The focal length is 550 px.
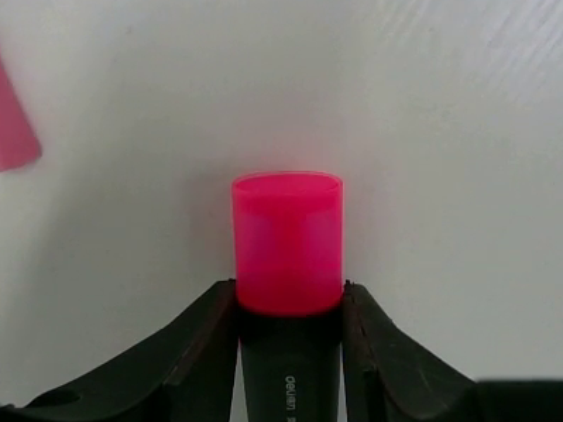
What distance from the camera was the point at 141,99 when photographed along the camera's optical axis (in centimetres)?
14.2

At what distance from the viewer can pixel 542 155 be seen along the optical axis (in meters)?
0.152

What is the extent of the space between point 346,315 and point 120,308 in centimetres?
7.3

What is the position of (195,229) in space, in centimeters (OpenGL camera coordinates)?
(-2.4, -0.5, -15.5)

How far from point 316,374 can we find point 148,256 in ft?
0.188

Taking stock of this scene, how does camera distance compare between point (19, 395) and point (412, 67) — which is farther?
point (19, 395)

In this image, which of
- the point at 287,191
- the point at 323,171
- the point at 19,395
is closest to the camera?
the point at 287,191

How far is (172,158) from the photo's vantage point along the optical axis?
14.8 cm

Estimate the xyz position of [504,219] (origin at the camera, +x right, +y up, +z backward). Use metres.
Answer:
(0.065, -0.002, -0.158)

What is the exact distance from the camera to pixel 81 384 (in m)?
0.082

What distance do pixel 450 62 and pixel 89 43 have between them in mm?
90

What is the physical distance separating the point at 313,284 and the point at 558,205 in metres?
0.080

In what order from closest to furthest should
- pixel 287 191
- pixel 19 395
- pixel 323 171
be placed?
pixel 287 191, pixel 323 171, pixel 19 395

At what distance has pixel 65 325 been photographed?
0.164 meters

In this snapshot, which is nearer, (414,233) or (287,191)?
(287,191)

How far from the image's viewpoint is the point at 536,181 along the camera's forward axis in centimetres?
15.5

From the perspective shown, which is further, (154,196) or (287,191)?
(154,196)

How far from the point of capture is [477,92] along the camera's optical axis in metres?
0.145

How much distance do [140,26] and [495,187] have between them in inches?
4.09

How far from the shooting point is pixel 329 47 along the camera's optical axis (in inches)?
5.48

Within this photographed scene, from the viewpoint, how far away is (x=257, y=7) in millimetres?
135

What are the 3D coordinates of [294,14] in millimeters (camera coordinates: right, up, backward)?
(3, 48, -136)
